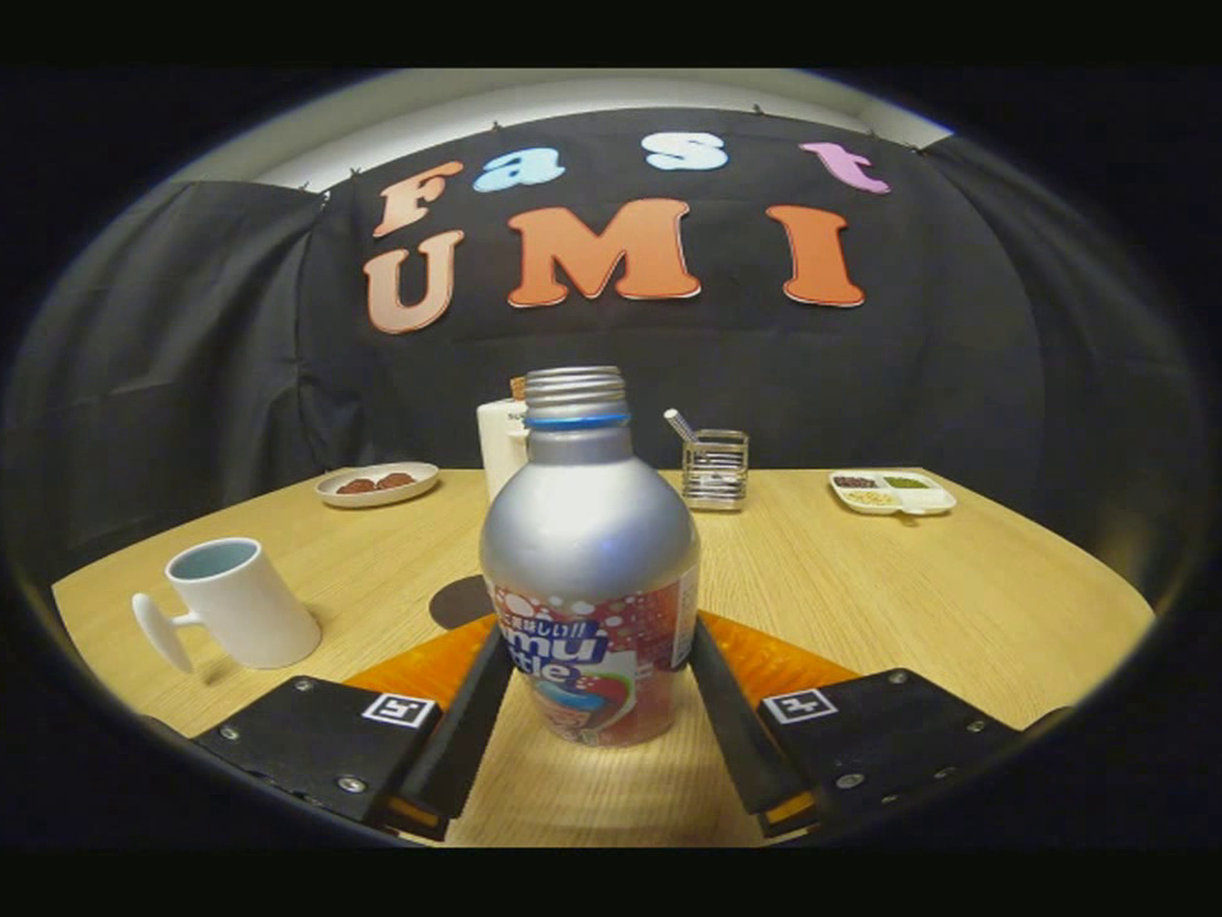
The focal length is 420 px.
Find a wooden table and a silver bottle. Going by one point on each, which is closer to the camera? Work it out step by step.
Wooden table: at (906, 599), depth: about 23.6 cm
Silver bottle: at (591, 547), depth: about 10.2 cm
Comparison: 10.2 < 23.6
Answer: silver bottle
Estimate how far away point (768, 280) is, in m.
0.66
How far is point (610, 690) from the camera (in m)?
0.12
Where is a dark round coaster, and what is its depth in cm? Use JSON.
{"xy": [461, 599], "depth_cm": 30.3}
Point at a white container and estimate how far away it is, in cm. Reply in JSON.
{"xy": [502, 443], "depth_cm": 47.4}
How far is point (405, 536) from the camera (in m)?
0.44
